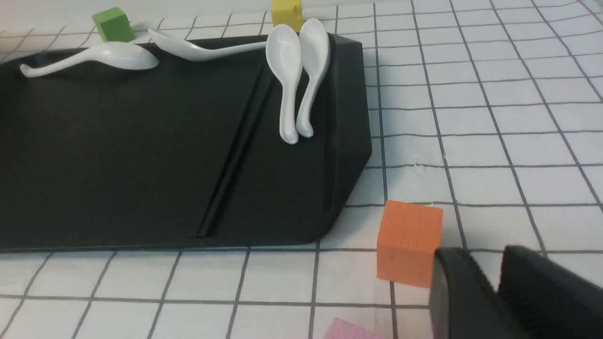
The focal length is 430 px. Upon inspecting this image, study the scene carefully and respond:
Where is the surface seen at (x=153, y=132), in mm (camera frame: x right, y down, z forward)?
(-147, -42, 403)

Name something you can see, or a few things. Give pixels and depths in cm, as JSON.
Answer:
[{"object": "orange cube", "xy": [409, 240], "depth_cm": 24.2}]

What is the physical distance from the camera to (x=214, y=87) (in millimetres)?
452

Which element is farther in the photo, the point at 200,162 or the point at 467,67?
the point at 467,67

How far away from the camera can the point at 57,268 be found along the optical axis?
0.30 meters

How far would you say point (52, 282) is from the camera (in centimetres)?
29.2

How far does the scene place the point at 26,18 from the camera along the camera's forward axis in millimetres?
613

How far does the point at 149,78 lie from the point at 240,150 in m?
0.18

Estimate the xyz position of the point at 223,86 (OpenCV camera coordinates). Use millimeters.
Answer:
(-92, -96, 452)

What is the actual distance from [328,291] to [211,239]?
8.8 centimetres

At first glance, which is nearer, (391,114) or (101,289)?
(101,289)

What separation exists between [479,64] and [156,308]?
375mm

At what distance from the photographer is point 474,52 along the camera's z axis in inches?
17.91

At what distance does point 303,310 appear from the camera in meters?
0.26

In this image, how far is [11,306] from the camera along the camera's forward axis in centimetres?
28.1

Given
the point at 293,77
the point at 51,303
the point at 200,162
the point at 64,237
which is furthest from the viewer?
the point at 293,77

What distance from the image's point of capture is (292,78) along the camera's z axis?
43.1 cm

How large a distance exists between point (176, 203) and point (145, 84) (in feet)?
0.64
